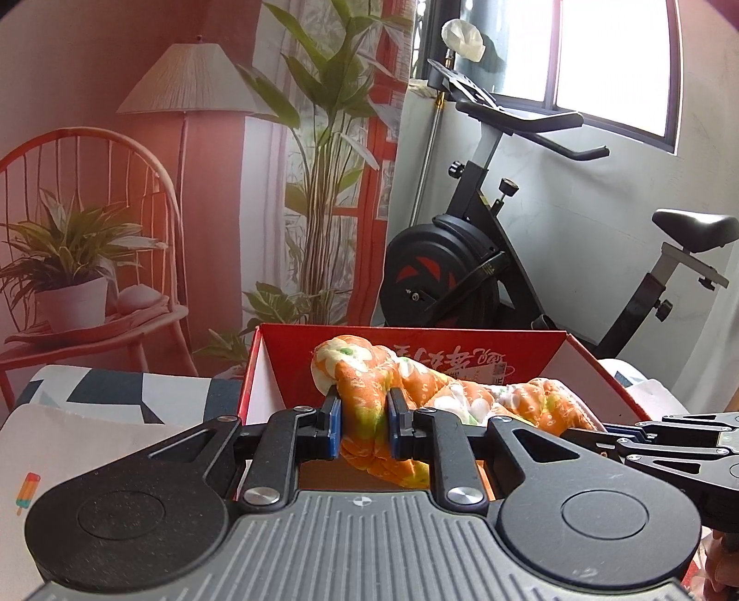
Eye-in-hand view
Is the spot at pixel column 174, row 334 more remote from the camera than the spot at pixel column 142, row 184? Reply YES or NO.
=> YES
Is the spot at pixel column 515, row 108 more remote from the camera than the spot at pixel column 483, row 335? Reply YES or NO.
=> YES
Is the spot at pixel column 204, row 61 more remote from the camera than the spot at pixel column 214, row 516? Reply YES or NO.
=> YES
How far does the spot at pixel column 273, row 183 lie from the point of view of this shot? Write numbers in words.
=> Sixty centimetres
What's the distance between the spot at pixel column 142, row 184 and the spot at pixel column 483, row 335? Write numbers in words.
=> Fifty-three centimetres
